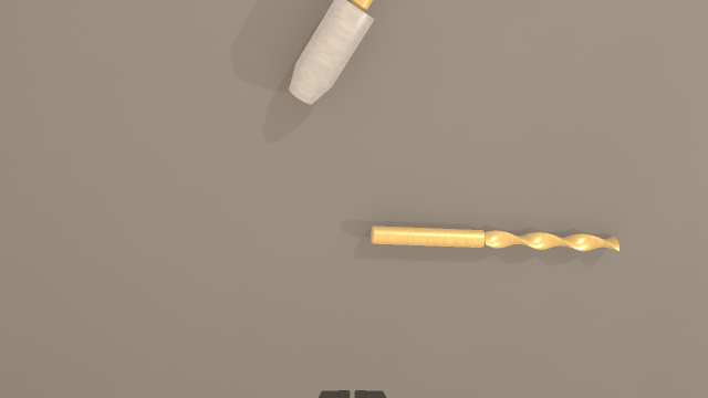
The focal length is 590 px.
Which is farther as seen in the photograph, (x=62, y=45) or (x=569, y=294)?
(x=569, y=294)

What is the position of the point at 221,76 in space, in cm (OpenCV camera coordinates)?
(-3.6, -3.4, 16.3)

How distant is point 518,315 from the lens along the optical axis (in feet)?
0.646

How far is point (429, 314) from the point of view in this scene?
19.5 centimetres

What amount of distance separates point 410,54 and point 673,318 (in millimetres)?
129

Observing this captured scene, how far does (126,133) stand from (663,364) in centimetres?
19.4

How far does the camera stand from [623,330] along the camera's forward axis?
201 mm

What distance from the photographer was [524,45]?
0.164 meters

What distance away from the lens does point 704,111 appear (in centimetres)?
17.4

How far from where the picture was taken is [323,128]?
0.170m

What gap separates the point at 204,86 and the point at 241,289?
6.5 cm

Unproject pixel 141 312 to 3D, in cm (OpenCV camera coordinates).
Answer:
(-6.8, 3.6, 18.9)

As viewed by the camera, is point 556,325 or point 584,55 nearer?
point 584,55

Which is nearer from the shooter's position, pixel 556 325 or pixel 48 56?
pixel 48 56

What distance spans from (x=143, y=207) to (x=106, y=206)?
0.011m

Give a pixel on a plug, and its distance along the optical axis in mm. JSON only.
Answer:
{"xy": [330, 49], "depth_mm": 150}

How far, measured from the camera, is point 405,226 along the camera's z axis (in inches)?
7.19

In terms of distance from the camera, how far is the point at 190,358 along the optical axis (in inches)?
7.75
